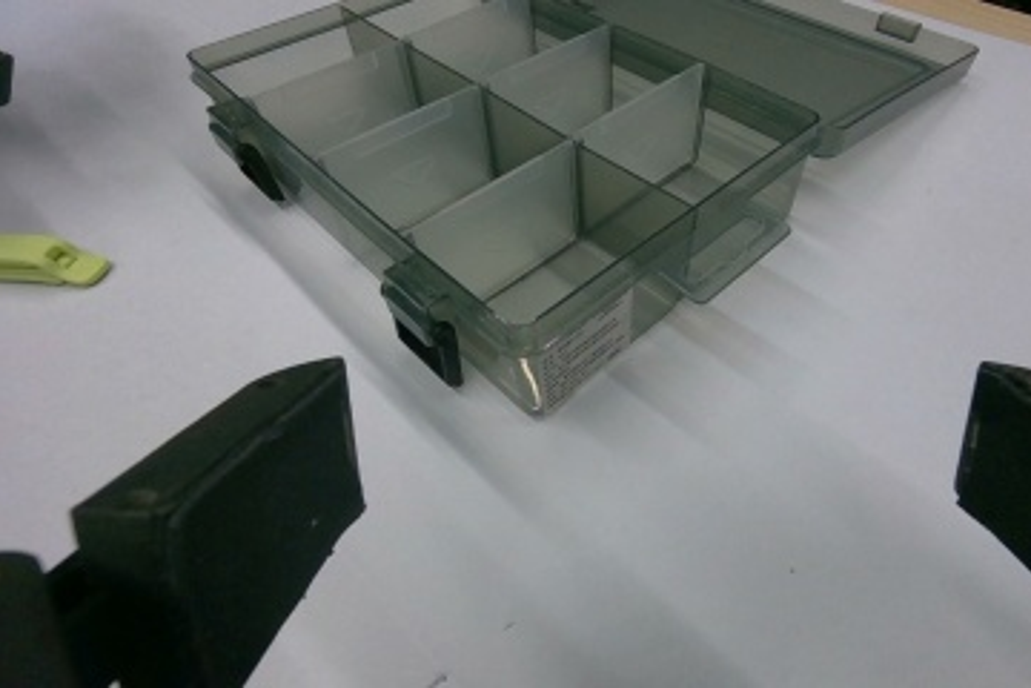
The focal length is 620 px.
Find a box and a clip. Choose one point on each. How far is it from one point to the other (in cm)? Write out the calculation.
Box: pixel (528, 173), depth ≈ 18.6 cm
Clip: pixel (47, 262), depth ≈ 20.9 cm
Offset in the image plane ≈ 16.8 cm
Depth offset = 20.9 - 18.6 = 2.3 cm
Straight-line distance = √(offset in the image plane² + depth offset²) = √(16.8² + 2.3²) = 17.0 cm
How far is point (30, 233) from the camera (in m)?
0.23
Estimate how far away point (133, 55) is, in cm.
31.8
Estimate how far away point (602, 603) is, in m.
0.15
